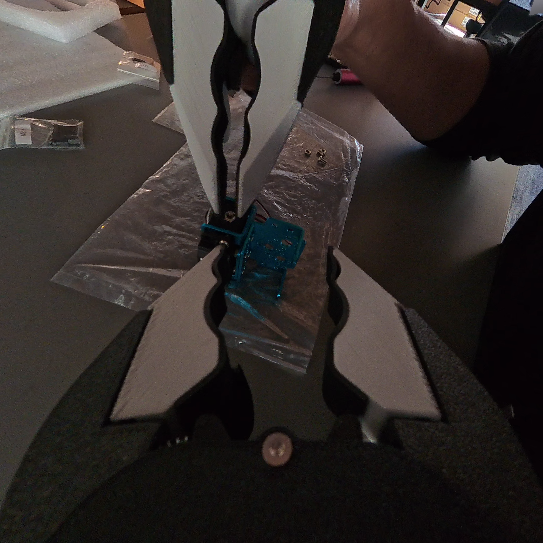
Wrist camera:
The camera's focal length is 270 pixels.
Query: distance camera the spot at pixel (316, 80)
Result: 41.4 cm
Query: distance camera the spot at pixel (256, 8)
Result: 13.8 cm
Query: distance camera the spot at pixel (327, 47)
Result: 12.5 cm
